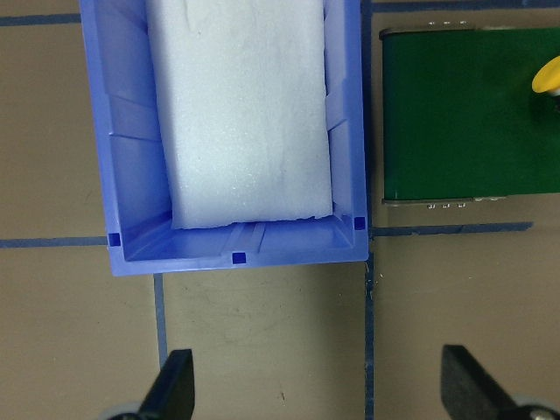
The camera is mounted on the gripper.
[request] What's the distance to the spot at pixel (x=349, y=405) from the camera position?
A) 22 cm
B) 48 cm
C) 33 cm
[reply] B
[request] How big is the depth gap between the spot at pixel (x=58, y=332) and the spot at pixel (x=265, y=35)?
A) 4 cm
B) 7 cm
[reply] B
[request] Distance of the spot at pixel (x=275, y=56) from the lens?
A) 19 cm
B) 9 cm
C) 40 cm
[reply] C
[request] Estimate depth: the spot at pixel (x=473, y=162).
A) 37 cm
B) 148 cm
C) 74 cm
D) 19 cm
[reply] A
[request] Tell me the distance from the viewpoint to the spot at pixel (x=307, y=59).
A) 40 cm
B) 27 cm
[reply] A
